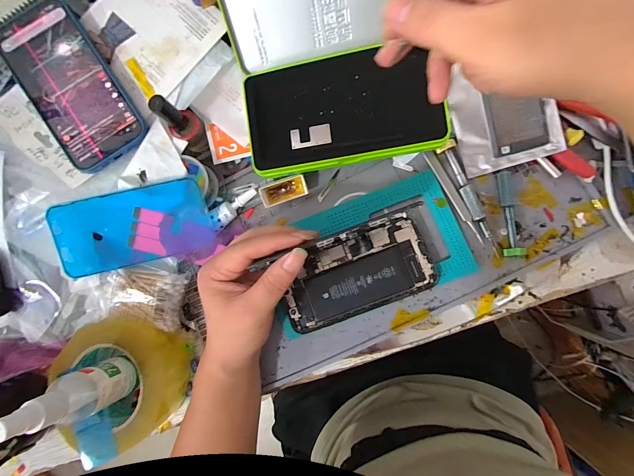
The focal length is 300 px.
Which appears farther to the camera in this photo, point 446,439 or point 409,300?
point 446,439

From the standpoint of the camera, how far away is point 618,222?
0.908ft

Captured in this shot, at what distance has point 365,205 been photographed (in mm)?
308

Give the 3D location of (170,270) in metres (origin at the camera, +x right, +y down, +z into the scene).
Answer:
(-0.154, 0.034, 0.318)

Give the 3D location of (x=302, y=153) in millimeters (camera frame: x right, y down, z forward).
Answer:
(-15, -84, 300)

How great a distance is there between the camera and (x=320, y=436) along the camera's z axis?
48.7cm

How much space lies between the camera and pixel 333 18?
285 millimetres

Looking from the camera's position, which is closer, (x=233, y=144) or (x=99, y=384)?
(x=99, y=384)

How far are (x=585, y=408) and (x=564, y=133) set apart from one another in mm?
771

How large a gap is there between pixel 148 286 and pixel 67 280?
0.08m

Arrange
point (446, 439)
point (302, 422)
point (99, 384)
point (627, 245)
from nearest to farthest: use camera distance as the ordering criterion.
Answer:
point (99, 384)
point (627, 245)
point (446, 439)
point (302, 422)

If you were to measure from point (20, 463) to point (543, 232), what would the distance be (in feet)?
1.98

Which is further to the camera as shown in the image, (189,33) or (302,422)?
(302,422)

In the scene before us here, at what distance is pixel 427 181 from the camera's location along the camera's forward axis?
30.3 centimetres

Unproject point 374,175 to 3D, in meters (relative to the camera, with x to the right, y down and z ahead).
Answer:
(0.060, -0.065, 0.314)

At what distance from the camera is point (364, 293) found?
0.29 meters

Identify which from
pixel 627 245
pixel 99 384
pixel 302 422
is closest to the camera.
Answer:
pixel 99 384

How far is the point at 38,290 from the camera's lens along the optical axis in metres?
0.32

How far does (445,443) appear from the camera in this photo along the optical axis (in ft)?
1.15

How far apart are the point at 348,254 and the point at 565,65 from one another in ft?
0.67

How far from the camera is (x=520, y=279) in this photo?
0.29 m

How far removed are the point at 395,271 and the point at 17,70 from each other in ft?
1.36

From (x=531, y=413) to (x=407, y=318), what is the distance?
313mm
